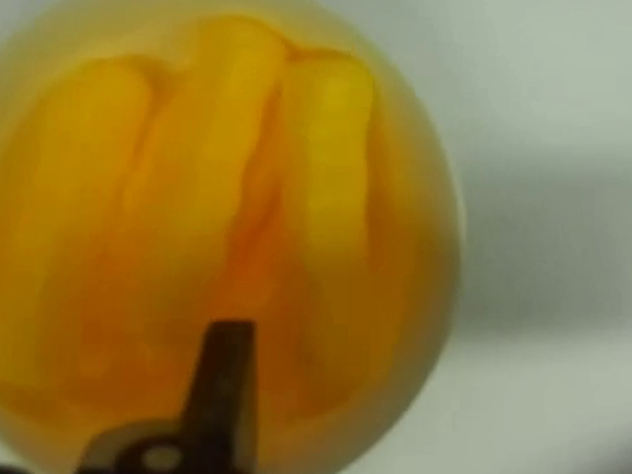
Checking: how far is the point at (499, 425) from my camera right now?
Roughly 8.0 inches
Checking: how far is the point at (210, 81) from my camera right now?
Roughly 6.1 inches
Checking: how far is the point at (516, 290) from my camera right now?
Roughly 8.0 inches
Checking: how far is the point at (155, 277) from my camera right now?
Roughly 6.0 inches
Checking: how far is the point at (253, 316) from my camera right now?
Roughly 6.1 inches
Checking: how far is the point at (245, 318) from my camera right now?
Roughly 6.1 inches
